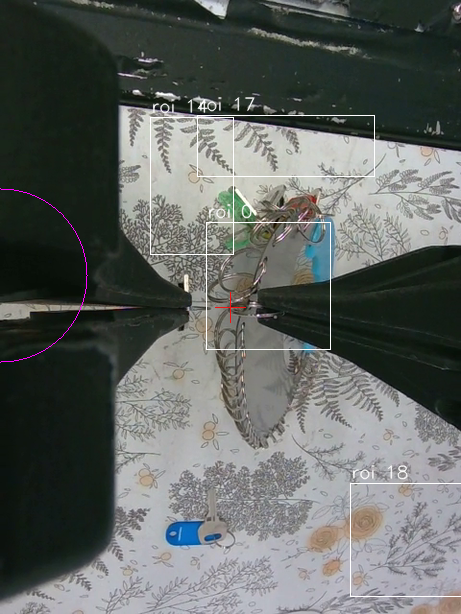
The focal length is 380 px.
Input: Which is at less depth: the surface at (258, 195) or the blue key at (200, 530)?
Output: The surface at (258, 195).
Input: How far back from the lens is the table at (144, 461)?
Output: ~29.0 cm.
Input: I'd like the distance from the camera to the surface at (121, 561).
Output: ~30.8 cm.
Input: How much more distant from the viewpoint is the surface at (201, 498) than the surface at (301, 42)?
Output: ~7.1 cm.
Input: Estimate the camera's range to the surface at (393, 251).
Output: ~28.8 cm.
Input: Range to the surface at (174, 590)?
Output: ~32.7 cm.
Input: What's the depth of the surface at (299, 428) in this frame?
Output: ~31.1 cm.
